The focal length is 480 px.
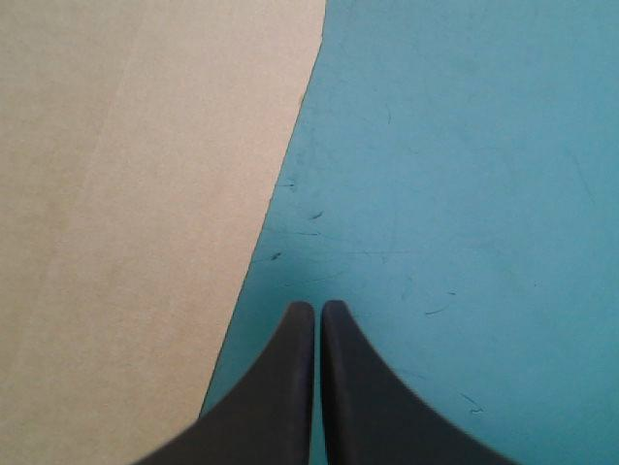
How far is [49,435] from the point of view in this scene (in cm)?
25.7

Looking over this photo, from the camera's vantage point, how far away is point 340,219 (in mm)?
275

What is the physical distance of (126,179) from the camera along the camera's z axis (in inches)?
10.49

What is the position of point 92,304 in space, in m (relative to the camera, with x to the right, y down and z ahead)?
(-0.116, 0.038, 0.261)

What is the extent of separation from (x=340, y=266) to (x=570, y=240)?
0.14 metres

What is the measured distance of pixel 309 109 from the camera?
0.907ft

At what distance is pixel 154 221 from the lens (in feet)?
0.87

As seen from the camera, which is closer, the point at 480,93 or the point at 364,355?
the point at 364,355

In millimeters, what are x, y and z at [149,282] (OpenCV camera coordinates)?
(-87, 27, 264)

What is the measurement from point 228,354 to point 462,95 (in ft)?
0.66

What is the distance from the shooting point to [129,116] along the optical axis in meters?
0.27

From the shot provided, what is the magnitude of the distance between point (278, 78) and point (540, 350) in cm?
21.7

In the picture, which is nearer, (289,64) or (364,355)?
(364,355)

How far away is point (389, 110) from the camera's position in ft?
0.92

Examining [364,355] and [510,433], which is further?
[510,433]

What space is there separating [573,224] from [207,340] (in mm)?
220

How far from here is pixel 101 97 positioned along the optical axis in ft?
0.88

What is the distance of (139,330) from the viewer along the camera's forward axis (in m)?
0.26

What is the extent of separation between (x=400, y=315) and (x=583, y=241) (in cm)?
11.6

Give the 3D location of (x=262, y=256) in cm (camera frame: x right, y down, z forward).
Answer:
(-2.7, 1.4, 27.0)

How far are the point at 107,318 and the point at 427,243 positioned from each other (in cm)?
18.2
